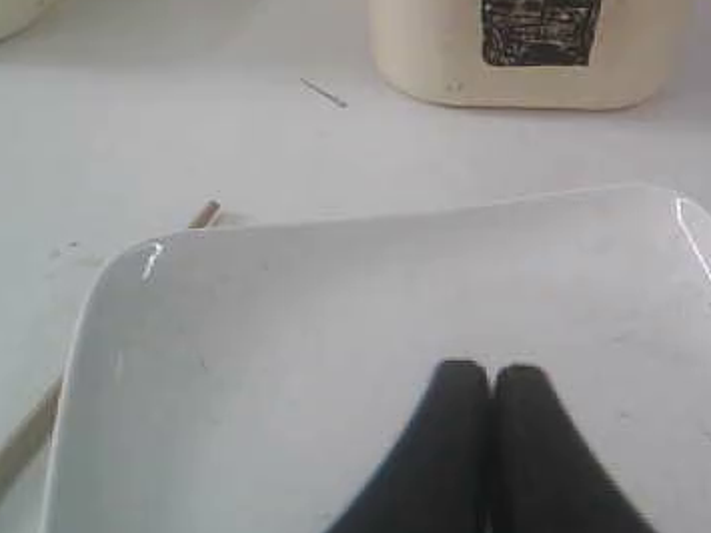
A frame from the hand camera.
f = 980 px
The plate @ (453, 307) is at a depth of 37.7 centimetres.
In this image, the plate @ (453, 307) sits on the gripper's left.
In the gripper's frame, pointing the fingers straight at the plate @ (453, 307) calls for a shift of 1.1 centimetres to the left and 11.1 centimetres down.
